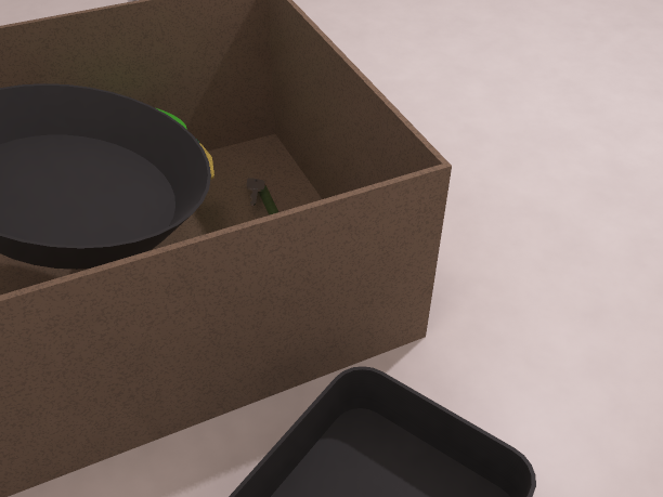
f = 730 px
the surface at x=222, y=384 vs the surface at x=194, y=116, which is further away Answer: The surface at x=194, y=116.
How far away does the pan at x=55, y=172 sit from the point where this was shot? Answer: 68.2 cm.
What distance is the surface at x=393, y=452 from the camera at? Answer: 65.3 cm.
Distance between the pan at x=55, y=172 and the surface at x=222, y=384 please Answer: 25.1 cm.
How far does the camera sit from the surface at x=410, y=86? Answer: 110.2 cm.
